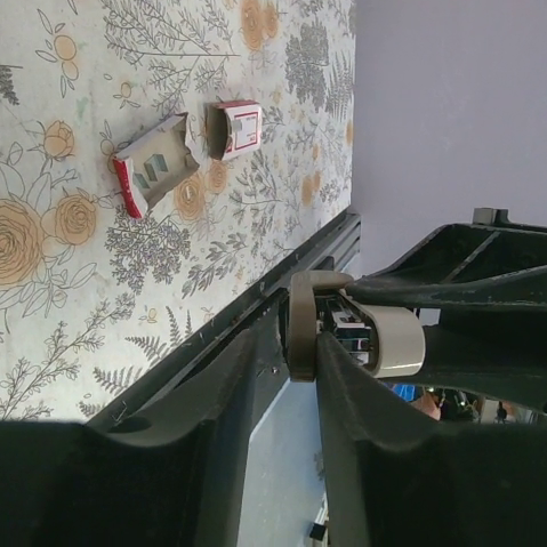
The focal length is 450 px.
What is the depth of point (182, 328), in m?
0.34
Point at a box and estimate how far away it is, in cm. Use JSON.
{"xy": [157, 161], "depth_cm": 27.7}
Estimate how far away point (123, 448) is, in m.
0.04
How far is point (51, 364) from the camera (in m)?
0.23
